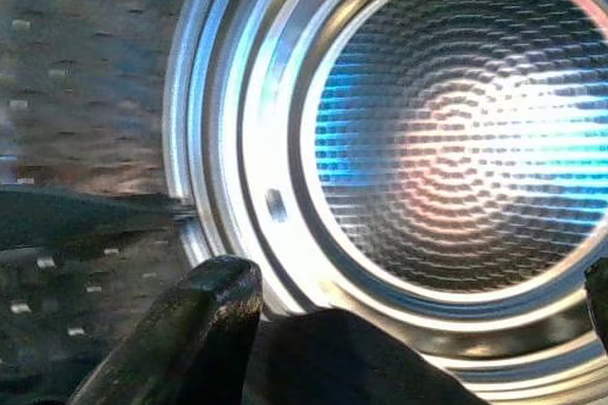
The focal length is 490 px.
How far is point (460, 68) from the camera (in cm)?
46.1
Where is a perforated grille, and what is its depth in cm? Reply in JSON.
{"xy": [474, 122], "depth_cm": 45.8}
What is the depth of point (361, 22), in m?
0.494
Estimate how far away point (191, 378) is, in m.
0.064
